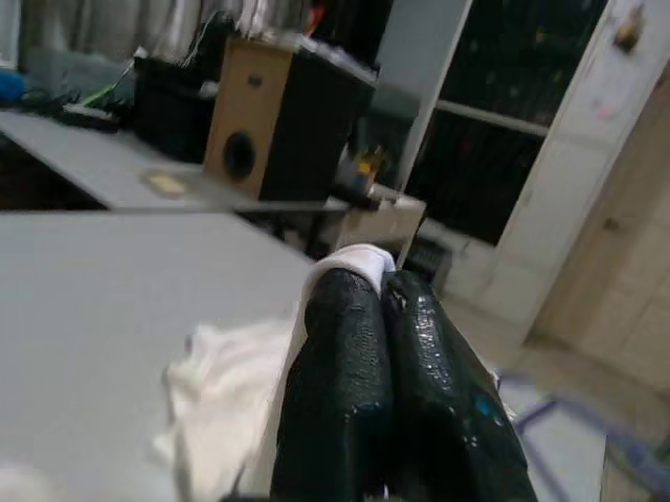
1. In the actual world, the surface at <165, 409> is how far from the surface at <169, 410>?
0.003 meters
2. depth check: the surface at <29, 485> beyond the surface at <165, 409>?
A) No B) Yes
A
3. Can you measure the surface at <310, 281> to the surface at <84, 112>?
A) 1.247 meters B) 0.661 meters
A
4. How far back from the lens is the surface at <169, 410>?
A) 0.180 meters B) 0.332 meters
B
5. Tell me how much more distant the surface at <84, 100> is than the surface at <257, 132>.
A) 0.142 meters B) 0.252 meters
B
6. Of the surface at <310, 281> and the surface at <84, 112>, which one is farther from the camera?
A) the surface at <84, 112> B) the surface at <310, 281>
A
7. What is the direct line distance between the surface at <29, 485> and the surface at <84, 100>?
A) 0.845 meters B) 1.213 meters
B
